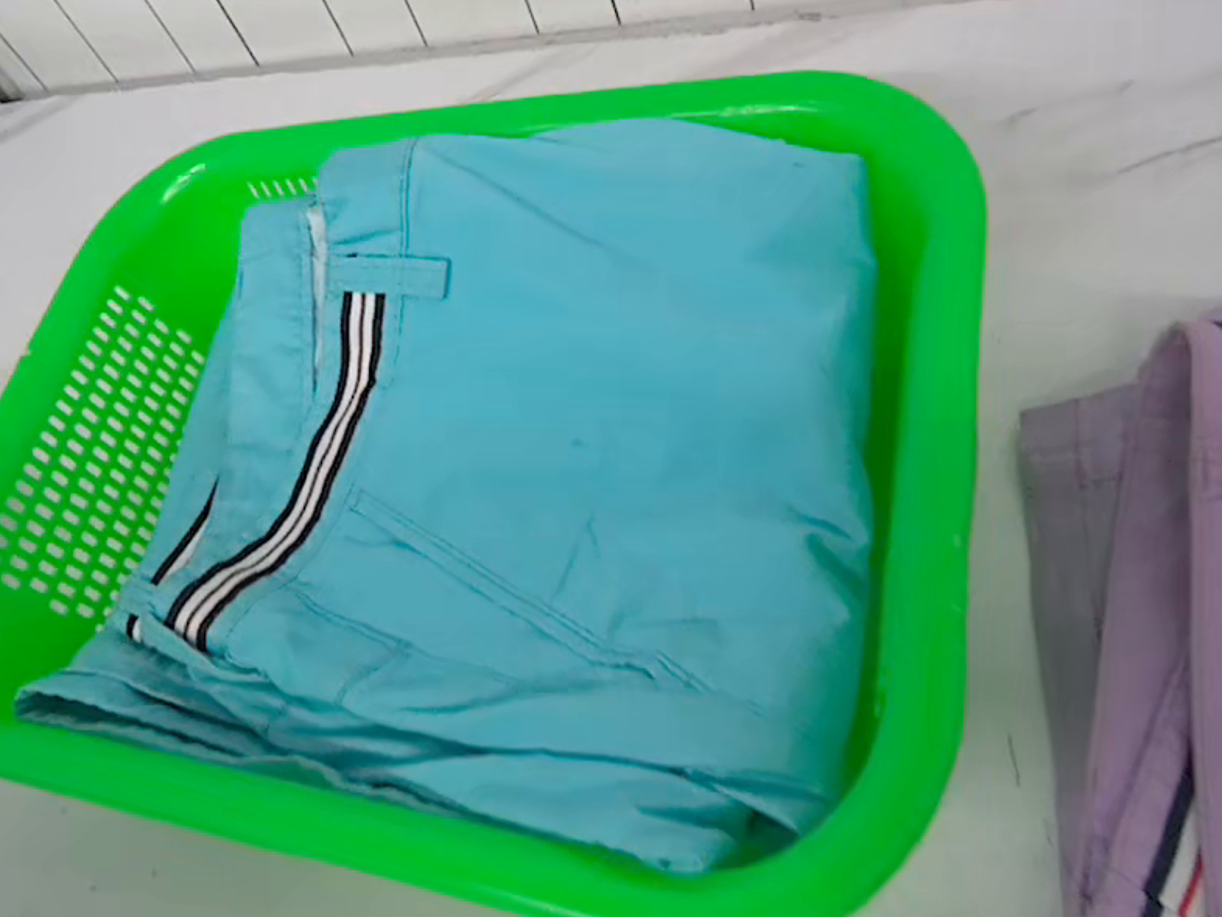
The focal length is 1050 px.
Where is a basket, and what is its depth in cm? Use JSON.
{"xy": [44, 527], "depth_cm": 44.1}
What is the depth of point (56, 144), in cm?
74.6
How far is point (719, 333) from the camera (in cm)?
34.6
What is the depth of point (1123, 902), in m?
0.272
